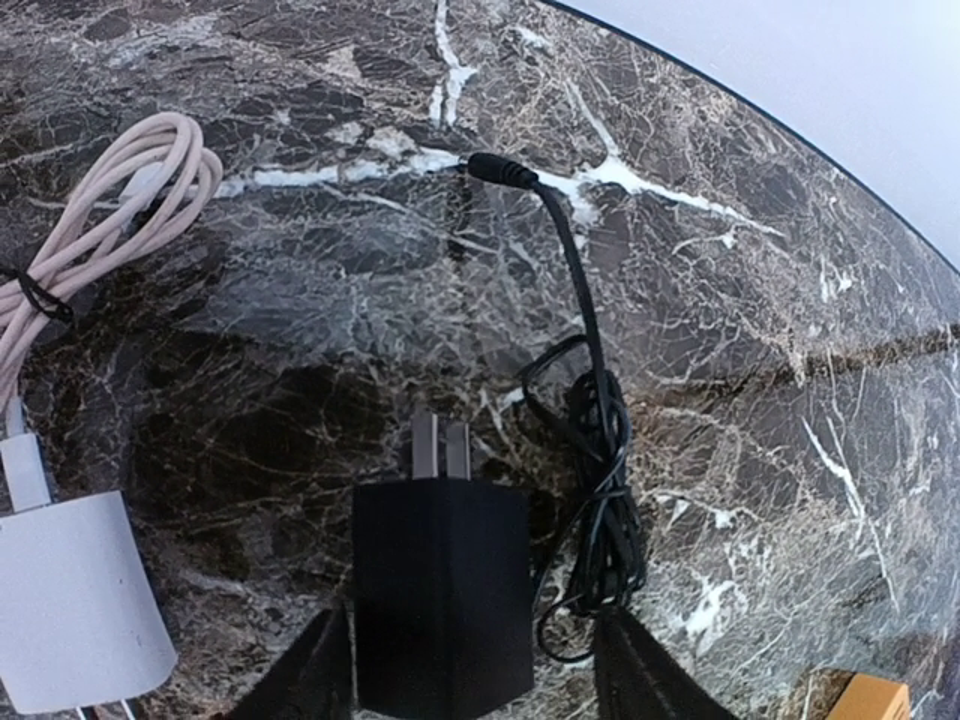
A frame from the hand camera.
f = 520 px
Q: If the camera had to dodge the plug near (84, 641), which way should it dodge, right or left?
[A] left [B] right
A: B
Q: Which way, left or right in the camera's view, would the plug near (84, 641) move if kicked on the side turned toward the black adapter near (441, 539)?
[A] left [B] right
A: A
